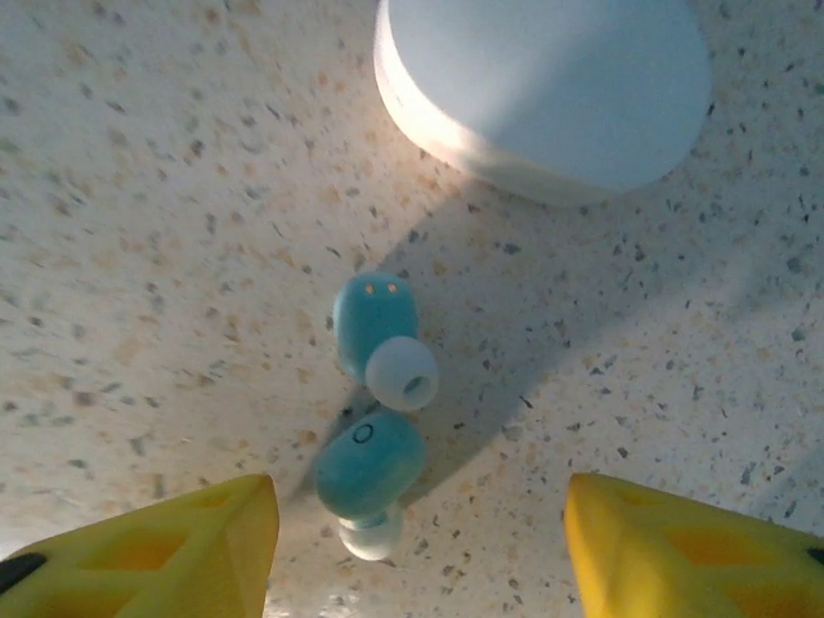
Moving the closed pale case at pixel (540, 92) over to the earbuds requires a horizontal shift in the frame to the left.
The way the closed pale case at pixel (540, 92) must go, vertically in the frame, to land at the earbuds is down.
